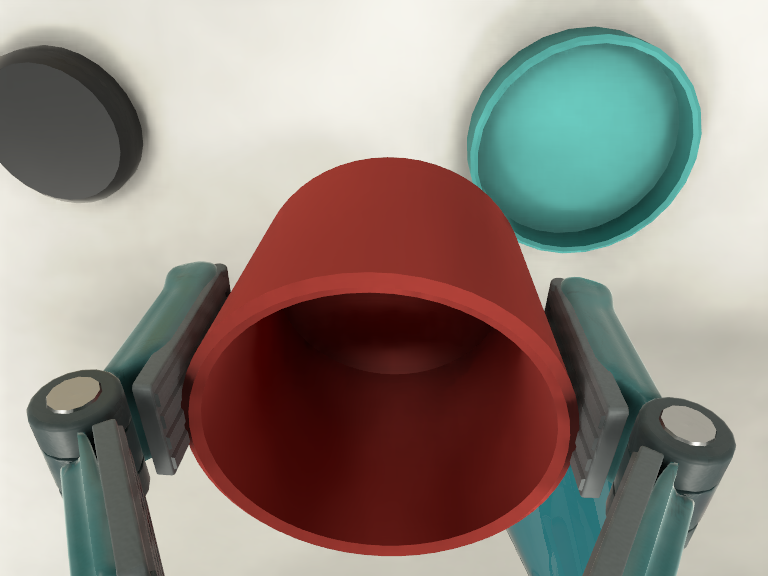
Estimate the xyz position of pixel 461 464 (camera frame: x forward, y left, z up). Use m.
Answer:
(0.147, -0.020, -0.046)

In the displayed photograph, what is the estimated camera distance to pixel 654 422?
0.308 feet

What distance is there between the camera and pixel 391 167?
139 mm

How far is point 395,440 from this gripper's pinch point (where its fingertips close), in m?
0.042

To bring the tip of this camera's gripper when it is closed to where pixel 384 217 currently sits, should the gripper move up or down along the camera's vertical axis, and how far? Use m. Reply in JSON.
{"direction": "up", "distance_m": 0.024}

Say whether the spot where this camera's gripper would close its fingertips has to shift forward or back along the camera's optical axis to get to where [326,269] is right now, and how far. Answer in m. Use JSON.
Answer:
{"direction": "back", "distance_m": 0.039}

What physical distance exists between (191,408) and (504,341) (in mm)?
87

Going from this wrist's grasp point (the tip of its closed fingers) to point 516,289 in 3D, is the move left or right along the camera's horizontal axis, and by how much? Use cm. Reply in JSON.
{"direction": "right", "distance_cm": 2.5}

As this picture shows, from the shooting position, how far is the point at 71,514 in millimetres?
86

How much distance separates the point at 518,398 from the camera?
0.463 feet

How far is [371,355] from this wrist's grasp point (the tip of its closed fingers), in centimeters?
4.6

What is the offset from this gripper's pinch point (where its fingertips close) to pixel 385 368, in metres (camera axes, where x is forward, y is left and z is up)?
(0.047, 0.000, -0.016)

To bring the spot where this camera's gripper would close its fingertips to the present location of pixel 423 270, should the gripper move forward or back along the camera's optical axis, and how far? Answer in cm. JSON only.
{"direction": "back", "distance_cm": 4.0}

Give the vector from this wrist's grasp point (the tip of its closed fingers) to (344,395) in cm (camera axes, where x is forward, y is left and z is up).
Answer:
(3.6, 1.2, -2.3)

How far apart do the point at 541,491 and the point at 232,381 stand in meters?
0.073

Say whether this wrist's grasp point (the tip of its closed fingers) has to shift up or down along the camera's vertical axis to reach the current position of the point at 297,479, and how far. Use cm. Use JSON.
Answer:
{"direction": "down", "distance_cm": 3.8}

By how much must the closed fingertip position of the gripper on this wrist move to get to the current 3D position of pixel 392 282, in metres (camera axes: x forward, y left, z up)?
(-0.042, -0.001, 0.011)

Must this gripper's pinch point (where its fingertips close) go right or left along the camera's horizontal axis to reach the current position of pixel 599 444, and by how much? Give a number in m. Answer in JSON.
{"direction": "right", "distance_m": 0.038}

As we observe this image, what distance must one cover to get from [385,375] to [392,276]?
9.4 cm

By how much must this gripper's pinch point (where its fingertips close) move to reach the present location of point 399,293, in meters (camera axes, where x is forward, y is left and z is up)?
(-0.040, -0.002, 0.009)
